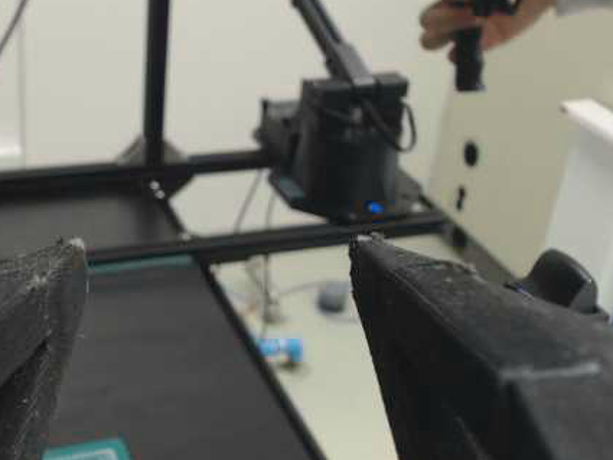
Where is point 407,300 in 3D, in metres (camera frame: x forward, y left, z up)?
(0.128, -0.014, -0.010)

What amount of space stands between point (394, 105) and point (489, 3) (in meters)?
0.198

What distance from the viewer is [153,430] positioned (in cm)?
64.8

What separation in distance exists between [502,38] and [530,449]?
729mm

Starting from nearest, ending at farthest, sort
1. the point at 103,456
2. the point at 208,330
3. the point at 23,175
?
the point at 103,456 → the point at 208,330 → the point at 23,175

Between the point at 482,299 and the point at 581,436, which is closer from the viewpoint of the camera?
the point at 581,436

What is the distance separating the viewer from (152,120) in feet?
3.065

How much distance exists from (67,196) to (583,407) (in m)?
0.872

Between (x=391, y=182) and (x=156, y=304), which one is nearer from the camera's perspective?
(x=156, y=304)

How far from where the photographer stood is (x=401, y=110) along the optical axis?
2.954 ft

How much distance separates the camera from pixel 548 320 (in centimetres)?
11.3

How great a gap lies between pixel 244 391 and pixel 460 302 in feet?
1.944

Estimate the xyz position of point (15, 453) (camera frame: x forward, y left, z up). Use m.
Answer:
(0.128, 0.041, -0.032)

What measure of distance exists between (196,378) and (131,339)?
0.068 meters

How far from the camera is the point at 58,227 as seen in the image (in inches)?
34.11

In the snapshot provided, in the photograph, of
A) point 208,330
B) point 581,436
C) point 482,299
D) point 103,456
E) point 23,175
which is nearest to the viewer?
point 581,436

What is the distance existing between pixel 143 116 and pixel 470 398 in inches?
33.64

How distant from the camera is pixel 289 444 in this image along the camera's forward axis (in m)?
0.656

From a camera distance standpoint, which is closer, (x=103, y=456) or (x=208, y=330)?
(x=103, y=456)

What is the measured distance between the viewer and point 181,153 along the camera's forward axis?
980 millimetres

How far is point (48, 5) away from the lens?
73.78 inches

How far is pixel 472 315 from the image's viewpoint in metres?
0.116

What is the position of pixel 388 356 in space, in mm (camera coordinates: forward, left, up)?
(145, -13, -20)
